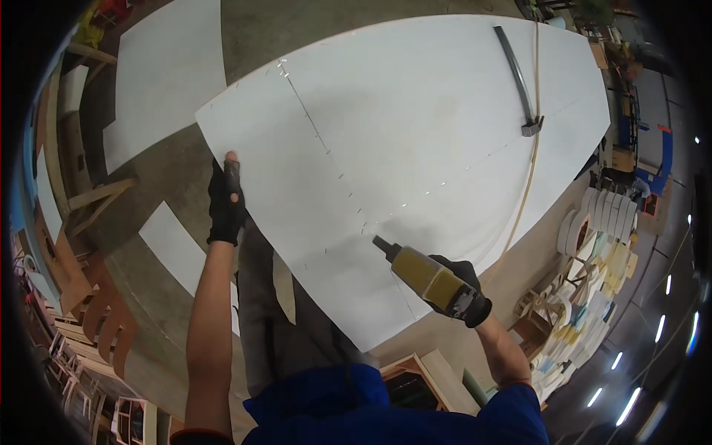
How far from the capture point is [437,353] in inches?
83.68

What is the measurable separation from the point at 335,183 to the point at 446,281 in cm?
22.4

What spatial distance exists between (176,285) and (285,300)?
973mm

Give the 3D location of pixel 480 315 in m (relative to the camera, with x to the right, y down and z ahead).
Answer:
(0.185, 0.139, 0.299)

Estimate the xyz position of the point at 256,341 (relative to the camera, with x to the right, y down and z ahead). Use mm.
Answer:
(-264, 294, 481)

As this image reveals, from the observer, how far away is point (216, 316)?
250 millimetres

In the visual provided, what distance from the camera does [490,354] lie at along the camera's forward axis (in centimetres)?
30.9

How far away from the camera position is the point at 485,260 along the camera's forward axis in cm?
53.9

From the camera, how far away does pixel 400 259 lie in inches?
12.61

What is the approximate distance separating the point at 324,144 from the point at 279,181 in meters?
0.091

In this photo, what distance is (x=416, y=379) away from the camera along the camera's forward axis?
6.594 ft

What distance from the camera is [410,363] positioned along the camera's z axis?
2034 millimetres

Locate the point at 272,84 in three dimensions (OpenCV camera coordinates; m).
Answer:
(-0.134, -0.212, 0.277)

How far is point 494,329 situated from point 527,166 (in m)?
0.461

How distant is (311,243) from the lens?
38.6 cm

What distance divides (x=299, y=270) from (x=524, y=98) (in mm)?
692

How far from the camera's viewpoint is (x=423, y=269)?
28.2 cm
